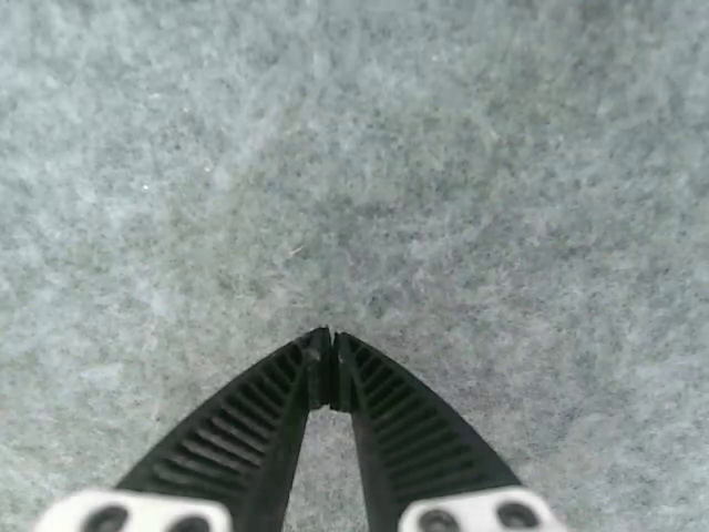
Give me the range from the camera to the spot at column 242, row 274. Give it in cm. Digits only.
12.3
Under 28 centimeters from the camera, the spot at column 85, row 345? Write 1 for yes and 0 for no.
1
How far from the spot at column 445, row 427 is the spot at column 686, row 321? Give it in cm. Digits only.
8.1
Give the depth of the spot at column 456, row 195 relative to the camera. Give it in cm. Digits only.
12.1
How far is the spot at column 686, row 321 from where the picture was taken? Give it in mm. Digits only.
132
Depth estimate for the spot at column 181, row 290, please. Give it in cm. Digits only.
12.4
